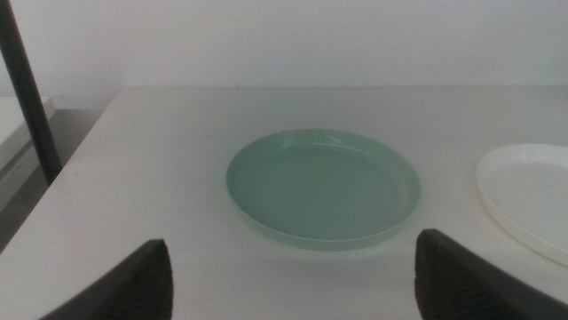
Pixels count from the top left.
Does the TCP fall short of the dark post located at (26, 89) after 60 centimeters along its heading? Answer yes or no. no
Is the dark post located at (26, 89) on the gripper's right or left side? left
